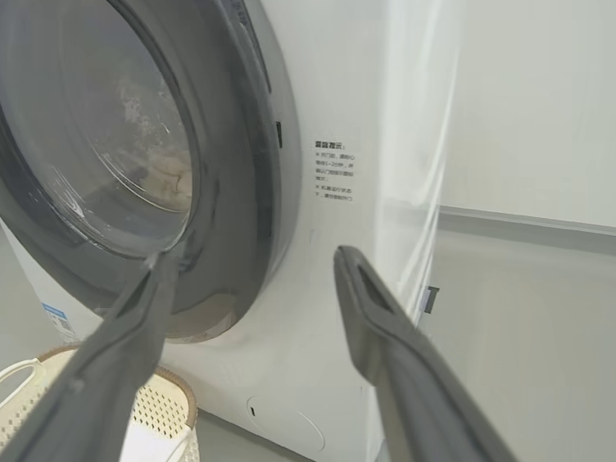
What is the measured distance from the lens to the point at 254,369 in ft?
1.605

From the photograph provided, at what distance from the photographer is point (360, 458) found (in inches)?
19.70

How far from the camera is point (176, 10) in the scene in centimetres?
24.2

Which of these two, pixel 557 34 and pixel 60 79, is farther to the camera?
pixel 557 34

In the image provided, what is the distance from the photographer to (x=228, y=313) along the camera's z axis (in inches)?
15.08

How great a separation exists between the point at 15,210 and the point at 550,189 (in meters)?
0.973

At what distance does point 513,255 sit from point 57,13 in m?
0.963

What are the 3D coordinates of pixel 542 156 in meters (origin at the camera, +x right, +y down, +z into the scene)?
(0.468, -0.152, 0.867)

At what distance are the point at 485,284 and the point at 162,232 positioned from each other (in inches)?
26.90

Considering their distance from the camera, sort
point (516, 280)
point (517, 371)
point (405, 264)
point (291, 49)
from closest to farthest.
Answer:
point (291, 49) < point (405, 264) < point (517, 371) < point (516, 280)

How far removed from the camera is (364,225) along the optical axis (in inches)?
12.63

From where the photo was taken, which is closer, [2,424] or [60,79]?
[60,79]

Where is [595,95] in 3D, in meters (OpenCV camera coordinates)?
(0.522, -0.249, 0.785)

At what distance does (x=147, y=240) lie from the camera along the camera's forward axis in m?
0.471

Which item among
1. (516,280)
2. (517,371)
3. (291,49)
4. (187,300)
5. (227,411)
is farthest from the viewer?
(516,280)

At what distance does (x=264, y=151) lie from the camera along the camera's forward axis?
10.87 inches

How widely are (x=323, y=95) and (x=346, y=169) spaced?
5.6 cm

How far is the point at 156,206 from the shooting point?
1.714 ft

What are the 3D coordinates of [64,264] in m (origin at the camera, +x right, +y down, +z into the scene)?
(-0.310, 0.043, 0.486)

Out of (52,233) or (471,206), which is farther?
(471,206)

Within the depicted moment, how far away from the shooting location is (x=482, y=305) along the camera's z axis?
33.01 inches

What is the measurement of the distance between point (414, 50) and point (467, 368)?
57.6 cm

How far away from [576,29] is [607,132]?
20.3cm
